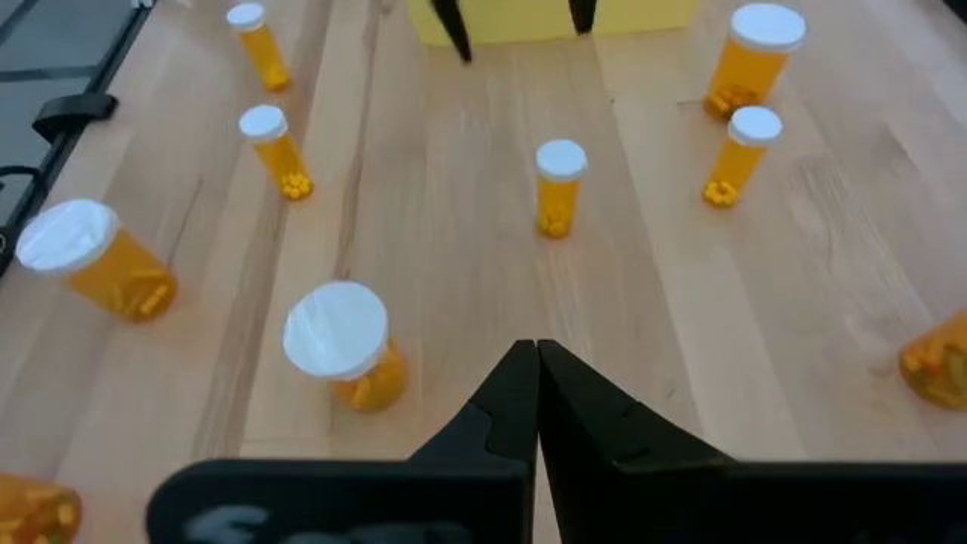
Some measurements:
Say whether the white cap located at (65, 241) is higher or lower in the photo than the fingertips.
In the photo, the white cap located at (65, 241) appears higher than the fingertips.
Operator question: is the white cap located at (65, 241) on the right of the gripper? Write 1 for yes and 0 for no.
0
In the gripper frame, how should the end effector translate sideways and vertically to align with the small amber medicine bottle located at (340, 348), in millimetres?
Aligning the claw with the small amber medicine bottle located at (340, 348) in the end effector's frame takes 72 mm left and 46 mm down.
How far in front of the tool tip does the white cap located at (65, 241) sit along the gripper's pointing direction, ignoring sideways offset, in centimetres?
Estimated 14 cm.
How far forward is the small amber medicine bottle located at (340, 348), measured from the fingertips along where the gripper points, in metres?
The small amber medicine bottle located at (340, 348) is 0.08 m ahead.
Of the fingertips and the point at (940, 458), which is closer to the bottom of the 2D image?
The point at (940, 458) is closer to the bottom edge than the fingertips.
